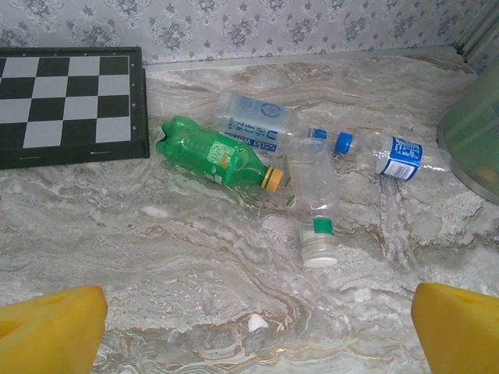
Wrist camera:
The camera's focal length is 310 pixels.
[request] What is the depth gap between the gripper fingertips and the green bottle near 214,152, along the approach direction only? Use a full sentence.
[reply] The approach-axis offset between the TCP and the green bottle near 214,152 is 0.283 m.
[request] How far off are the gripper fingertips from the chequered board near 66,102? Use a full sentence.
[reply] The distance separating the chequered board near 66,102 from the fingertips is 0.416 m.
[request] Camera view: the green bottle near 214,152 left or right of the gripper? Use a full sentence.
[reply] Aligning the TCP with the green bottle near 214,152 requires a shift to the left.
